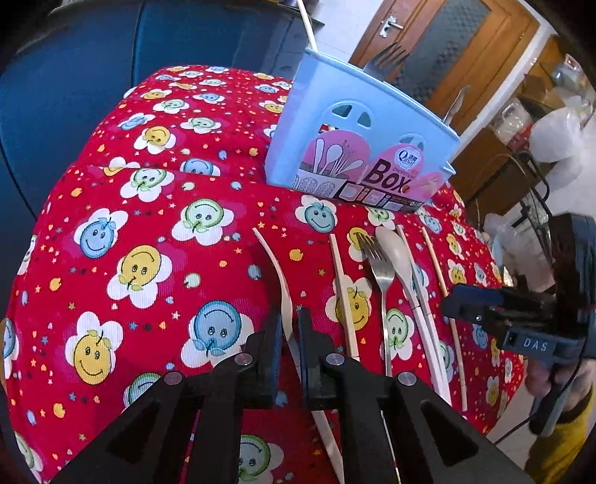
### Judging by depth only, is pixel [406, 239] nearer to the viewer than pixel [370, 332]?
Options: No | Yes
No

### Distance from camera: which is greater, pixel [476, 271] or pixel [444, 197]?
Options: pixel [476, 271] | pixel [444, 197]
pixel [444, 197]

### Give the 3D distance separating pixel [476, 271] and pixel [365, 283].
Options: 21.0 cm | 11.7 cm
21.0 cm

